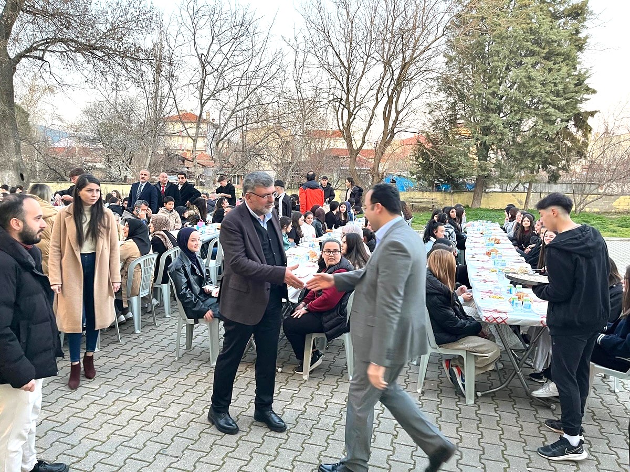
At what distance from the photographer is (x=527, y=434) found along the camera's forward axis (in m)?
3.47

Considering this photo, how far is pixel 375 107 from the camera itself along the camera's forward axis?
2180 cm

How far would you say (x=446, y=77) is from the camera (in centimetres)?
2245

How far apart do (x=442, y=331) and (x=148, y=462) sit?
2525 millimetres

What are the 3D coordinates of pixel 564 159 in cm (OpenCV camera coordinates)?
(1432, -438, 2581)

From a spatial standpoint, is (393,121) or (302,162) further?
(302,162)

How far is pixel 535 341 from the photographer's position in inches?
164

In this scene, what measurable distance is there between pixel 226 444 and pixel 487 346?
231 centimetres

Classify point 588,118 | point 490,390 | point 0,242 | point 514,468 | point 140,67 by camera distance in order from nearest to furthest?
point 0,242 → point 514,468 → point 490,390 → point 140,67 → point 588,118

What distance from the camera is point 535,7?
25.5m

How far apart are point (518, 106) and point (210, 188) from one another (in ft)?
59.5

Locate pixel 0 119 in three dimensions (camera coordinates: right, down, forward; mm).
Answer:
(-9082, -3355, 12984)

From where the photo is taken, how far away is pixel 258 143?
17.5 m

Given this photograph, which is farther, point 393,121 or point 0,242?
point 393,121

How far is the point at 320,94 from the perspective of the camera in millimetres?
20141

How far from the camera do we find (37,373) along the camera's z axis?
8.32ft

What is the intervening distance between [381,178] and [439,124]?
6768mm

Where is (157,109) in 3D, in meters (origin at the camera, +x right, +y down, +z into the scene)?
(-5.83, -4.66, 16.62)

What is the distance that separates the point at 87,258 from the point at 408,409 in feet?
10.1

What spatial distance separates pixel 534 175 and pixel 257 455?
27.6 metres

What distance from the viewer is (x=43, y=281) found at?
2.70 meters

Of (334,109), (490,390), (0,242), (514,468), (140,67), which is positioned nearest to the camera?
(0,242)

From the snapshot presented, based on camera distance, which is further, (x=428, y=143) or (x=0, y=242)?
(x=428, y=143)
